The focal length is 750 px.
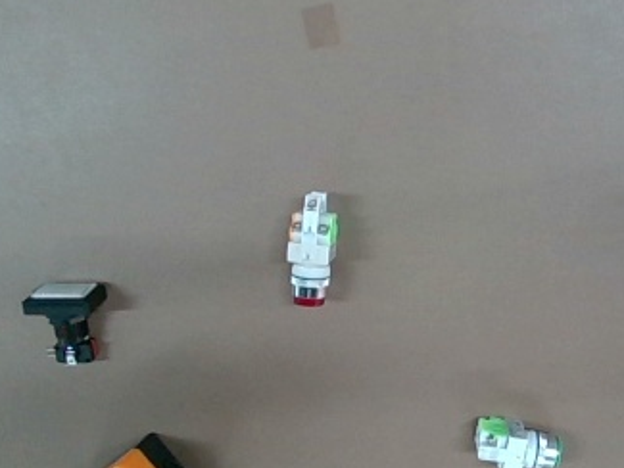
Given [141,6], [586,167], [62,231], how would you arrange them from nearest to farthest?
[586,167] < [141,6] < [62,231]

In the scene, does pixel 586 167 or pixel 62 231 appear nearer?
pixel 586 167

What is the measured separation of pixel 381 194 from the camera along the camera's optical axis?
56.2 cm

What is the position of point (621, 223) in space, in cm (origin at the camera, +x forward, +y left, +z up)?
(53.3, -23.2, 0.8)

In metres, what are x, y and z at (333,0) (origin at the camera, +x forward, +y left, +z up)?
(0.546, -0.016, 0.170)

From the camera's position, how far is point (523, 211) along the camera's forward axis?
0.545 m

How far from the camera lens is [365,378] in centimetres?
58.6

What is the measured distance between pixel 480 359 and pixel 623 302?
118 millimetres

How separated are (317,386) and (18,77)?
0.327m

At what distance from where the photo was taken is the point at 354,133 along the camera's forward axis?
55.8 cm

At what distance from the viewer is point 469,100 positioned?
539 millimetres

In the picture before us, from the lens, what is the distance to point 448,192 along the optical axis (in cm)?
55.3

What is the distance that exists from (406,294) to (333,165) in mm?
113

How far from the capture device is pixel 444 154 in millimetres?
549

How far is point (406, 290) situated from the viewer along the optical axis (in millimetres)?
569

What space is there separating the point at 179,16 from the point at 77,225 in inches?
7.04

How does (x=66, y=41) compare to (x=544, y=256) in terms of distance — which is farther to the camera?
(x=66, y=41)

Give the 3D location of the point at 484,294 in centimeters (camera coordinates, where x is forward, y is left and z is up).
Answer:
(55.9, -13.3, -4.6)

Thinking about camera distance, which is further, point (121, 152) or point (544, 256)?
point (121, 152)

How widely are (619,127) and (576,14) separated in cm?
8.8

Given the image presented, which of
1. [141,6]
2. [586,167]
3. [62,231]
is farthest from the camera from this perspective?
[62,231]

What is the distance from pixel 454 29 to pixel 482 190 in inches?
4.73

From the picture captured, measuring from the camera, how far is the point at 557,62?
52.4cm
